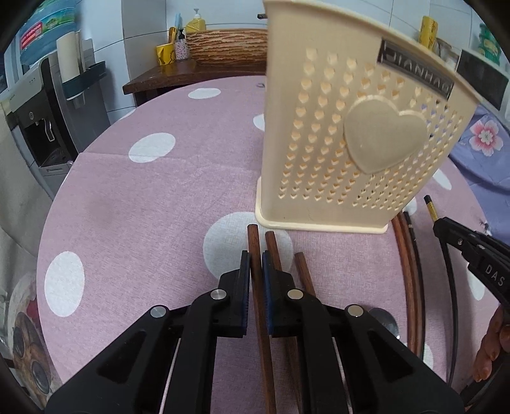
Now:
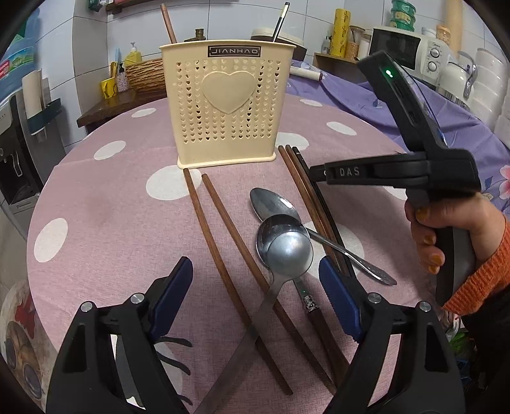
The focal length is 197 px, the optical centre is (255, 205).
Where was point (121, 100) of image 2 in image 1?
[178, 69]
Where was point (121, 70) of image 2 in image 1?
[181, 37]
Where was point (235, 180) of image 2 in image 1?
[338, 268]
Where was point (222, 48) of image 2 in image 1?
[406, 57]
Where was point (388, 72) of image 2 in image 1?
out of view
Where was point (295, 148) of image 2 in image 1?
[407, 215]
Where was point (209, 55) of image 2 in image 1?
[381, 59]
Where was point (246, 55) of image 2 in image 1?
[433, 88]
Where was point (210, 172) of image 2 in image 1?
[305, 244]
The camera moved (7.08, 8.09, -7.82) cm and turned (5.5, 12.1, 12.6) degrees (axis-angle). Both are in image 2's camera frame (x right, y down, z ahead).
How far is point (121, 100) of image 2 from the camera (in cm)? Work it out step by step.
Match in image 1: (178, 69)
Lens distortion: too large to triangulate
Depth ≈ 58.0 cm
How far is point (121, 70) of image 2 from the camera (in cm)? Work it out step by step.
Match in image 1: (181, 37)
Lens distortion: too large to triangulate
Depth ≈ 64.4 cm
